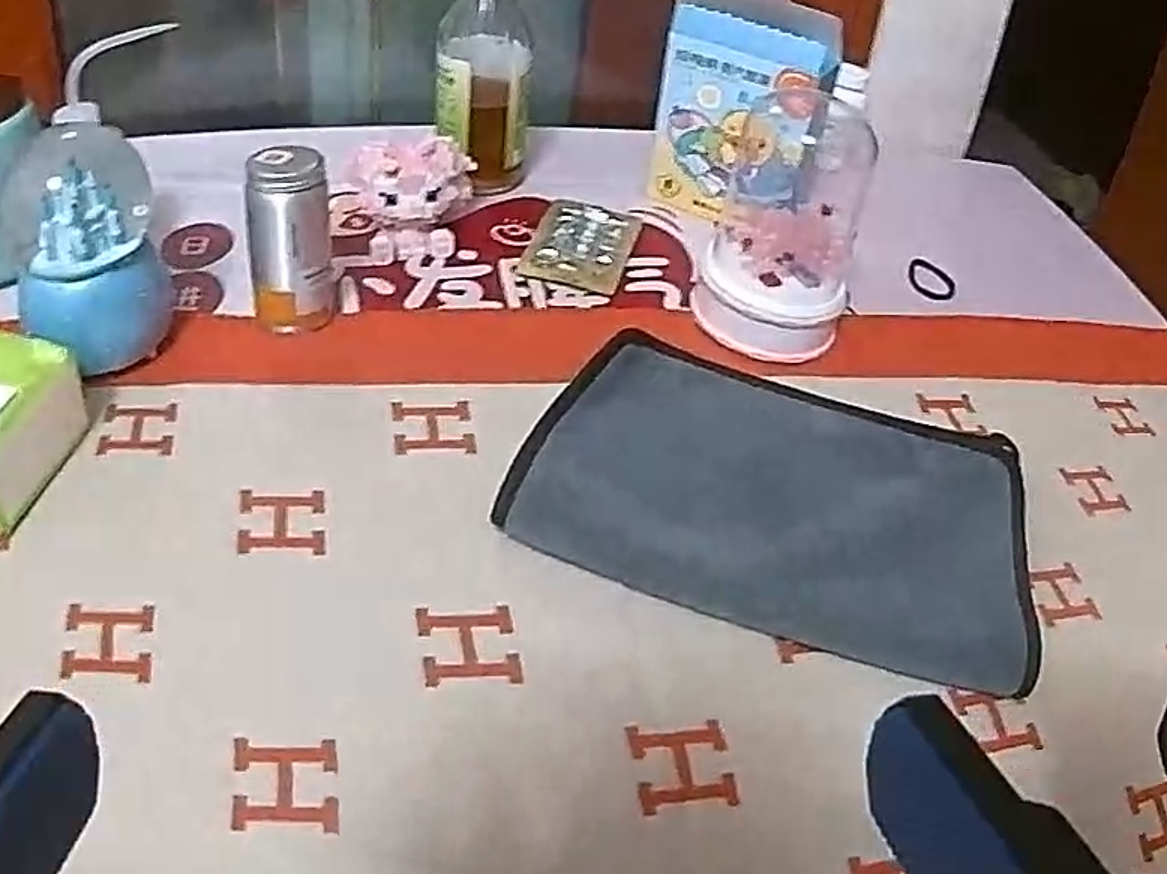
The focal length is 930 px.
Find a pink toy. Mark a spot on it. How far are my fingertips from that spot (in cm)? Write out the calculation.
Where the fingertips would meet: at (470, 682), depth ~ 13.1 cm
Pink toy: at (407, 186), depth ~ 61.6 cm
Ahead = object depth - fingertip depth = 61.6 - 13.1 = 48.5 cm
Right of the fingertips ~ -4.4 cm
Down from the fingertips ~ -21.0 cm
Total distance = sqrt(ahead**2 + right**2 + down**2) = sqrt(48.5**2 + (-4.4)**2 + (-21.0)**2) = 53.0 cm
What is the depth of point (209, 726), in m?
0.383
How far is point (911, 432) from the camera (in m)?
0.529
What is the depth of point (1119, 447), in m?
0.549
